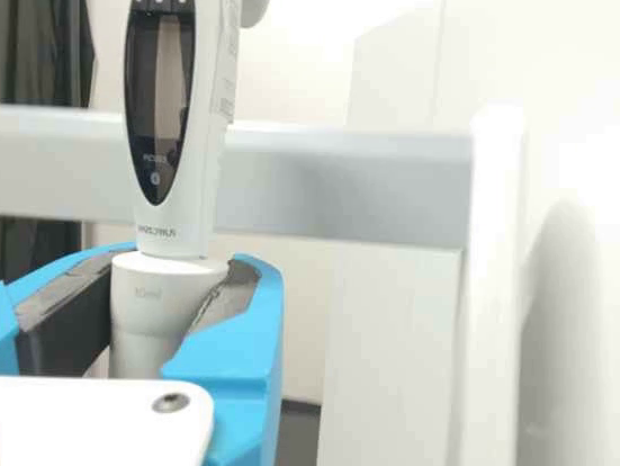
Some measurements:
The point at 66,117 sits 237mm from the camera.
Between the point at 1,245 and the white pipette at 174,218, the object deeper in the scene is the point at 1,245.
The point at 81,236 has a depth from the camera of 1041mm.
The point at 287,152 sits 216mm from the camera.
Of the point at 154,137 and the point at 604,231, the camera is closer to the point at 154,137.
The z-distance from the camera to the point at 465,426 is 191mm.
A straight line from the white pipette at 174,218 to the point at 465,426 would be 144mm long.
